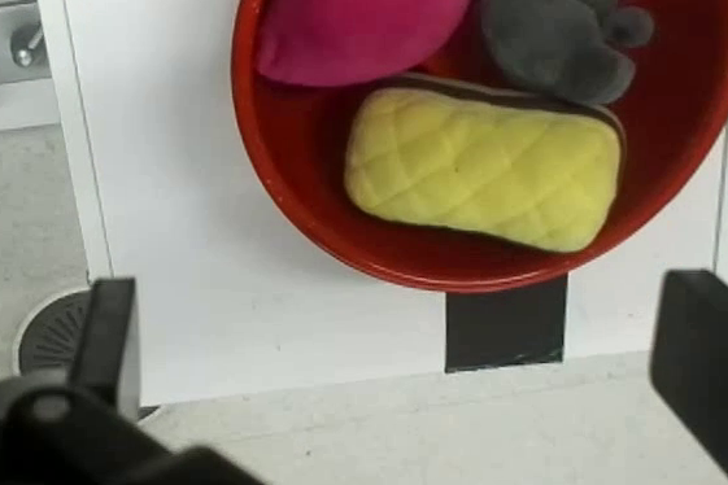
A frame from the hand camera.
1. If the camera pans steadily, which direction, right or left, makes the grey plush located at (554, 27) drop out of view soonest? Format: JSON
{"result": "left"}
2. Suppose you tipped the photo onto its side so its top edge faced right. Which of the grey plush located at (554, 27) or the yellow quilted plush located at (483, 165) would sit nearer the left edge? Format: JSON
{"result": "the yellow quilted plush"}
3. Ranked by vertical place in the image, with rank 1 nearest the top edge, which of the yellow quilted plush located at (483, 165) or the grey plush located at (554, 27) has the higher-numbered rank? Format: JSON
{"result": "the yellow quilted plush"}
